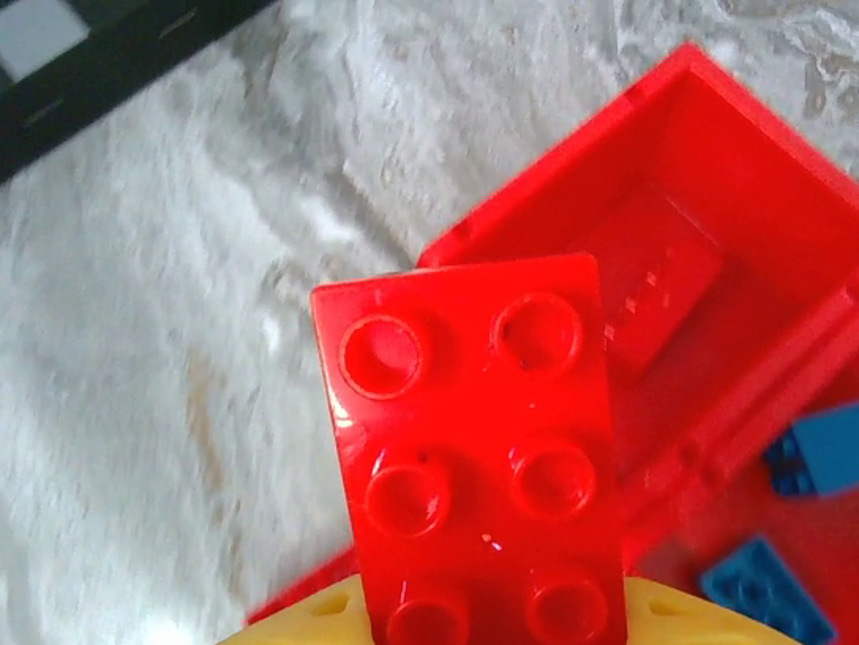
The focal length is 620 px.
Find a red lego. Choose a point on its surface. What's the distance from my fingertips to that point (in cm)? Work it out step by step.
Where the fingertips would meet: pixel (501, 613), depth ≈ 9.3 cm
Red lego: pixel (466, 370), depth ≈ 6.7 cm
Ahead = object depth - fingertip depth = 6.7 - 9.3 = -2.6 cm
Right of the fingertips ≈ -0.4 cm
Down from the fingertips ≈ -3.6 cm
Distance = sqrt(ahead^2 + right^2 + down^2) = sqrt((-2.6)^2 + (-0.4)^2 + (-3.6)^2) = 4.5 cm
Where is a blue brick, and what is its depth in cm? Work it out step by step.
Pixel: (837, 449)
Edge pixels: (818, 413), (842, 491)
Size in the image = sqrt((842 - 818)^2 + (491 - 413)^2) = 82 px
Real size ≈ 3.2 cm
Depth = focal length * real size / size in the image = 620 * 3.2 / 82 = 24.2 cm
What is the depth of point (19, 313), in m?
0.304
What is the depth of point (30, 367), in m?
0.297
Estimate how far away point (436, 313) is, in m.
0.066
